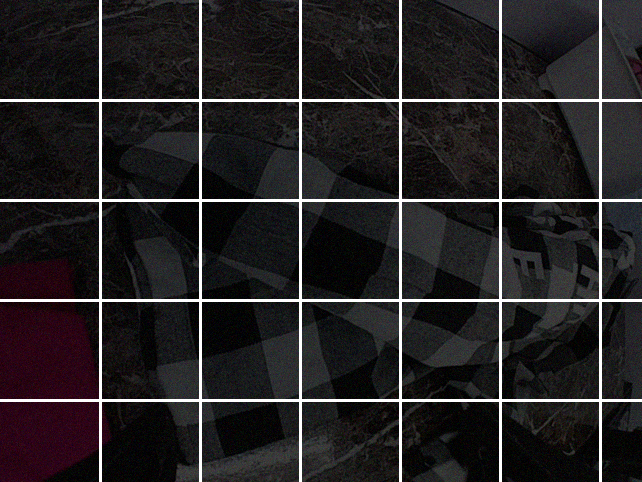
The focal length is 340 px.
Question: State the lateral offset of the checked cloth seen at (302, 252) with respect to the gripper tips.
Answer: About 9 mm left.

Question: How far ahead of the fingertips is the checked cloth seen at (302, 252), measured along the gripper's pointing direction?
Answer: Still 107 mm.

